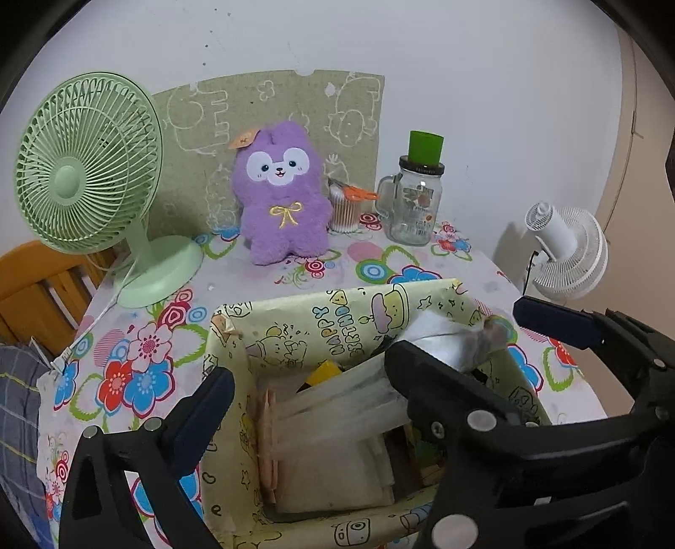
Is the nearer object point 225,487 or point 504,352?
point 225,487

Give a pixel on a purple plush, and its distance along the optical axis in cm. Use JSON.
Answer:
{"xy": [283, 194], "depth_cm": 32.7}

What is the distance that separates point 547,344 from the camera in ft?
0.885

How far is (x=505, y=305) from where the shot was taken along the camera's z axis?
32.2cm

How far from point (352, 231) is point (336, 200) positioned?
67 millimetres

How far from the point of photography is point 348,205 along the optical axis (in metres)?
0.408

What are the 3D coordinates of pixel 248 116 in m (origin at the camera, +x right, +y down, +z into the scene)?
(-0.149, -0.290, 0.329)

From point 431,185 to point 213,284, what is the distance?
1.153ft

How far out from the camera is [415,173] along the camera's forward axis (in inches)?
13.55

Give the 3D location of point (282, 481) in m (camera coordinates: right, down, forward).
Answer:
(-0.037, 0.120, 0.133)

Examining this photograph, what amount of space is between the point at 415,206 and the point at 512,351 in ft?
0.827

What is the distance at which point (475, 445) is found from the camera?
43 mm

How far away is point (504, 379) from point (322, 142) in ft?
1.419

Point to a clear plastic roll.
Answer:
[346, 406]

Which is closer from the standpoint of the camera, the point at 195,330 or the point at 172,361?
the point at 172,361

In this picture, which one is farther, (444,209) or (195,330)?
(444,209)

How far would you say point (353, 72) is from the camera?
0.316m

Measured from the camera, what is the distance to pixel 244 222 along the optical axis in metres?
0.341

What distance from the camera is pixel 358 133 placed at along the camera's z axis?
0.398m

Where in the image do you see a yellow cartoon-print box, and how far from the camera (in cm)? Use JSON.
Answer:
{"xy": [338, 321], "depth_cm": 19.4}
